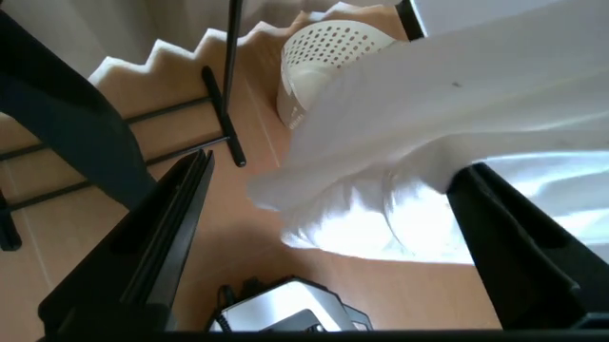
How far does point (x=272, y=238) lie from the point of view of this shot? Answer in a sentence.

The image puts point (x=272, y=238) at a depth of 118.8 cm.

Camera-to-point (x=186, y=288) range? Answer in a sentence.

Seen from the camera, point (x=186, y=288) lies at a depth of 107.2 cm.

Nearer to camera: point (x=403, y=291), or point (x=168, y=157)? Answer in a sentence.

Between point (x=403, y=291) and point (x=168, y=157), the one that comes first in depth is point (x=168, y=157).

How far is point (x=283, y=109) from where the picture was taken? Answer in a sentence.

The depth of point (x=283, y=109) is 117.5 cm.

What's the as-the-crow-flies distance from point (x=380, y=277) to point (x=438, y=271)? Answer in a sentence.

Point (x=438, y=271) lies at a distance from point (x=380, y=277) of about 28.5 cm.

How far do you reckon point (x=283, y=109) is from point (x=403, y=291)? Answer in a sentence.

The direct distance between point (x=283, y=109) and point (x=403, y=291) works out to 90.0 cm.

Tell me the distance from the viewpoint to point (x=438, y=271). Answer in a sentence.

The distance from the camera to point (x=438, y=271) is 136.0 cm.

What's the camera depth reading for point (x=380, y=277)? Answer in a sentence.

From the look of it, point (x=380, y=277) is 128.4 cm from the camera.

